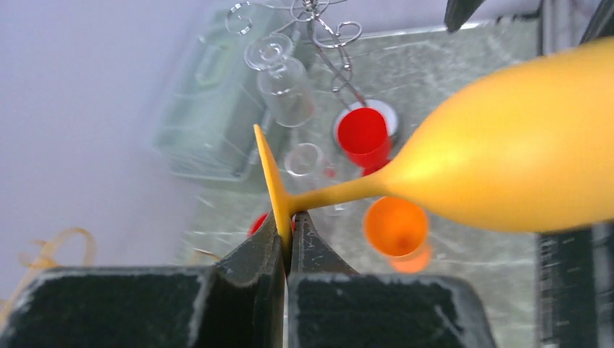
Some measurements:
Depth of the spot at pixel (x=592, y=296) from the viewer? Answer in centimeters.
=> 42.8 centimeters
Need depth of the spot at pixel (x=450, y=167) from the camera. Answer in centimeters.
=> 11.8 centimeters
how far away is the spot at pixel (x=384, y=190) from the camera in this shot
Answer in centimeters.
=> 14.0 centimeters
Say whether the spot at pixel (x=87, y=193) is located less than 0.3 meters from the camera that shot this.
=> No
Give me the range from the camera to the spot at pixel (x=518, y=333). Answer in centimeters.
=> 44.2 centimeters
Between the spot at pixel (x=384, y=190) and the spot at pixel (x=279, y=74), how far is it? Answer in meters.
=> 0.289 meters
